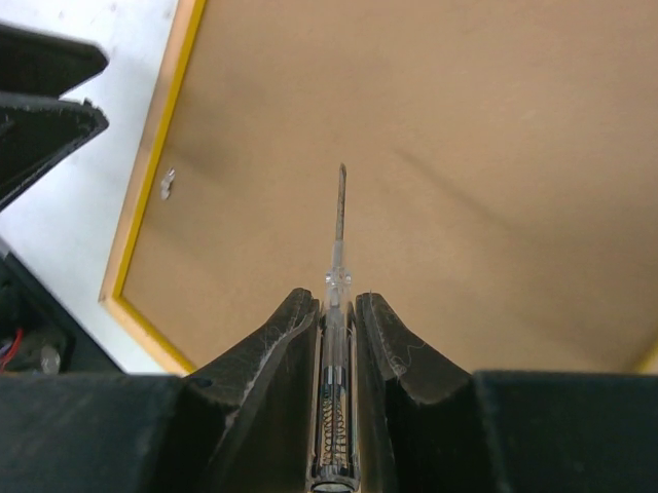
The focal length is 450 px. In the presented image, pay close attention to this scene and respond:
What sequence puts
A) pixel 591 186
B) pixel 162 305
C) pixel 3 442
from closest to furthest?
pixel 3 442 < pixel 591 186 < pixel 162 305

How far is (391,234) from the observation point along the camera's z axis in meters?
0.237

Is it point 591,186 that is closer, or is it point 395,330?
point 395,330

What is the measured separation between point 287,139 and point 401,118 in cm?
7.3

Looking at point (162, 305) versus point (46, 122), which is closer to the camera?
point (46, 122)

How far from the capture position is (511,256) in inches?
8.10

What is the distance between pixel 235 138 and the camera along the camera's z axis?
28.5cm

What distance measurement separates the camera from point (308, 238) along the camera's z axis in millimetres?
265

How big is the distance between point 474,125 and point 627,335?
11.4 cm

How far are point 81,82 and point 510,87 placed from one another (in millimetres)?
236

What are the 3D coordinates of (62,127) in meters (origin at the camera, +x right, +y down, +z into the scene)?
(-0.123, -0.055, 0.208)

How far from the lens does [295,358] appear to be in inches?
3.51

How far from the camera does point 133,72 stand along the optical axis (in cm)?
34.1

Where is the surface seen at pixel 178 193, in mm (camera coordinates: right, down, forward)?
(-107, -38, 320)

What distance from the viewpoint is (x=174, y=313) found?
0.337m

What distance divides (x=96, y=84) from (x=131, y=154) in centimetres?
7.1

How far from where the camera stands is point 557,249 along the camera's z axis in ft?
0.640

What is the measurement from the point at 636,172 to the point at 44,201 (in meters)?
0.467

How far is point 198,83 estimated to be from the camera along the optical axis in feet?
0.974

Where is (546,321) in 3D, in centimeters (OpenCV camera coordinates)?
(10.0, 3.5, 20.1)

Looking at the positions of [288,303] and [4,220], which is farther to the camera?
[4,220]

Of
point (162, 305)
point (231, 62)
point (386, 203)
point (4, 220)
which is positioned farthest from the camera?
point (4, 220)

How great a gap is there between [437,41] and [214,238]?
0.186 meters
